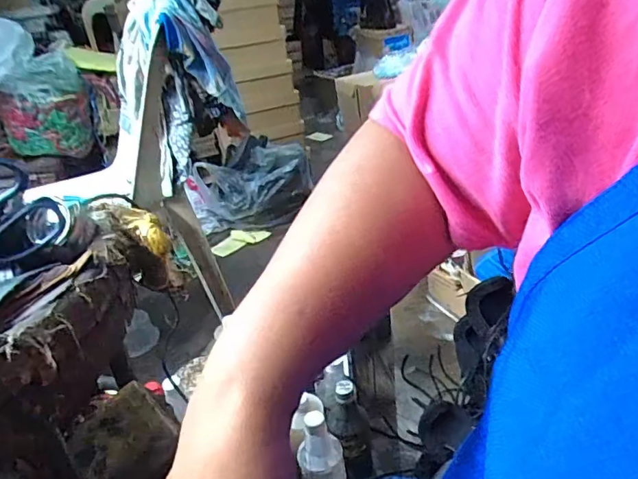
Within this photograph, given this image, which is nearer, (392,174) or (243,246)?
(392,174)

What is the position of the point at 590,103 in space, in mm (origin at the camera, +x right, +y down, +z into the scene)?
(92, -46, 167)

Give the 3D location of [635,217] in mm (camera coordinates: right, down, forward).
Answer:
(101, -7, 158)

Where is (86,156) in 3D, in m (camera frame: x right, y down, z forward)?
(-0.789, -0.283, 1.673)

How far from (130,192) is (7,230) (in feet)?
2.174

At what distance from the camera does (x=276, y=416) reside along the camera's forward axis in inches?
8.84

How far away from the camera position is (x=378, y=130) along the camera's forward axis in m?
0.293

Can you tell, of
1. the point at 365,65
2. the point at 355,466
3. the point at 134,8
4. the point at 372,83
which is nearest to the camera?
the point at 355,466

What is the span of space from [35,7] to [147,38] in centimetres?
162.0

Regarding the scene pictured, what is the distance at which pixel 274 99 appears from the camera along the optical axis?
6.196 feet

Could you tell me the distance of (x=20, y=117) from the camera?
153.7 centimetres

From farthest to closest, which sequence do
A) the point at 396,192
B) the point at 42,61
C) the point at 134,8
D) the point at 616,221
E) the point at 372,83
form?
the point at 42,61 → the point at 372,83 → the point at 134,8 → the point at 396,192 → the point at 616,221

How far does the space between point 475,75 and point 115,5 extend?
255.2cm

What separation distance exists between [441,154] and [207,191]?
152.7cm

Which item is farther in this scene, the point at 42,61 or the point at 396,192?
the point at 42,61

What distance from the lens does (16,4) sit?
2014 millimetres

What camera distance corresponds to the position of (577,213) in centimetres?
18.1

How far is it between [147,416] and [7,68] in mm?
1373

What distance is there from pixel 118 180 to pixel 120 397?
2.038ft

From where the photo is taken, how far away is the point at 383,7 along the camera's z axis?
2.309 metres

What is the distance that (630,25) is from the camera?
0.506 ft

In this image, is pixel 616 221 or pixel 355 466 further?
pixel 355 466

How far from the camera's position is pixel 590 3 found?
0.157 m
